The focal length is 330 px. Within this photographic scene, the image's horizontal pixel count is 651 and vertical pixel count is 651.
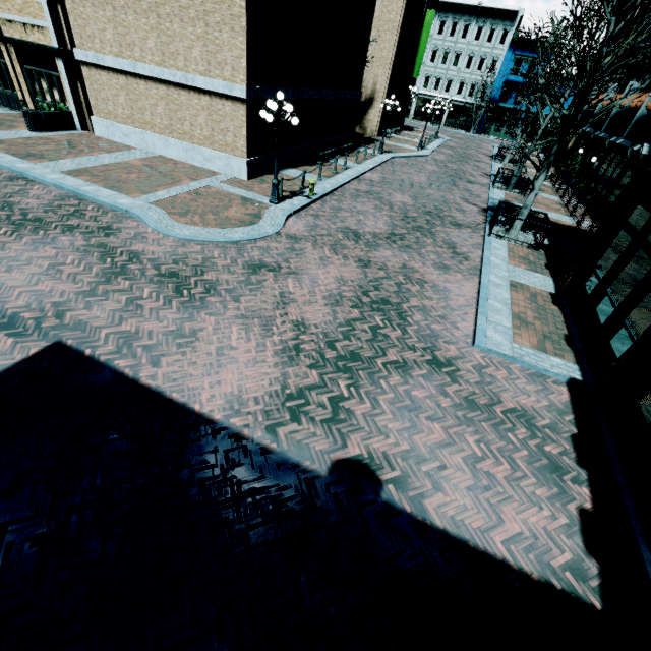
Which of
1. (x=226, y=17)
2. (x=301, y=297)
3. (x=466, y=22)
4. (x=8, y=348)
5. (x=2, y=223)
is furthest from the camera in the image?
(x=466, y=22)

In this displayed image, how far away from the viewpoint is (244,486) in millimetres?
4590

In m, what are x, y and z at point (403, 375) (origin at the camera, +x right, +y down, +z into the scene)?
(1.62, 1.05, 6.78)

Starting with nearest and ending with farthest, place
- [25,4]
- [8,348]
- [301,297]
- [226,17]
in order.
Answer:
[8,348], [301,297], [226,17], [25,4]

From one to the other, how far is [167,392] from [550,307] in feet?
34.5

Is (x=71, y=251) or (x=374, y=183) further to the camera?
(x=374, y=183)

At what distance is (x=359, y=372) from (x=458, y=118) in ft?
185

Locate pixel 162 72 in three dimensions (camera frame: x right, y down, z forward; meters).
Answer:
(-6.94, -10.75, 13.84)

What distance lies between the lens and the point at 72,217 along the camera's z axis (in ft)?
32.8

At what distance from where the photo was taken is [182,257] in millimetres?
9109

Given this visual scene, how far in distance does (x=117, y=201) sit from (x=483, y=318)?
12.2 m

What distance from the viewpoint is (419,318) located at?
27.9 ft

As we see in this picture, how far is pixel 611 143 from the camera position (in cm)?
2203

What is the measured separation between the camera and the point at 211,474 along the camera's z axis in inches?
183

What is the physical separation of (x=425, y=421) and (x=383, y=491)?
64.3 inches

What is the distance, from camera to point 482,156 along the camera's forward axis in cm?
3272

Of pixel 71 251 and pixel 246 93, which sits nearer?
pixel 71 251

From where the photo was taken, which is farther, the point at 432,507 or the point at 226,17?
the point at 226,17

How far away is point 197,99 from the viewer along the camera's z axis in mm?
13938

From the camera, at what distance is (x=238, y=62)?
12516mm

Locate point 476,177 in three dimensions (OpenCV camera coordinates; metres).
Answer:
(11.11, -10.88, 23.94)

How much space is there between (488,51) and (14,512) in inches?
2414

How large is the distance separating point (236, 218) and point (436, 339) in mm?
8159
